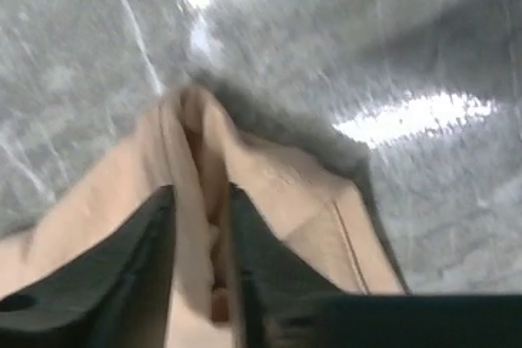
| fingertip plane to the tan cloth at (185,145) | 45 millimetres |
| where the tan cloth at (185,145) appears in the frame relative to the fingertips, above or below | Above |
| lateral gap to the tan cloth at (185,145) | Left by 8 millimetres |
